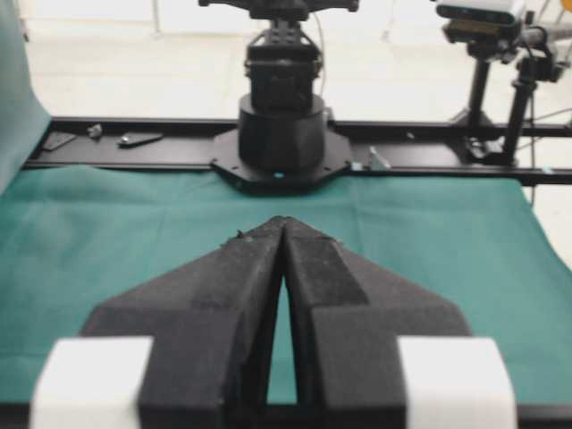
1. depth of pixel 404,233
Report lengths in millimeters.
about 634 millimeters
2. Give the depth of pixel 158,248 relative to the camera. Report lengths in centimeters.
about 60.3 centimeters
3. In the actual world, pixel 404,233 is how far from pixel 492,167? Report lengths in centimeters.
about 21.8 centimeters
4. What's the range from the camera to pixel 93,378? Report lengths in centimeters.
about 5.1 centimeters
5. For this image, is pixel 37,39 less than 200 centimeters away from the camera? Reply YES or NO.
NO
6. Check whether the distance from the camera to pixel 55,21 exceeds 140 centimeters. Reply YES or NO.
YES
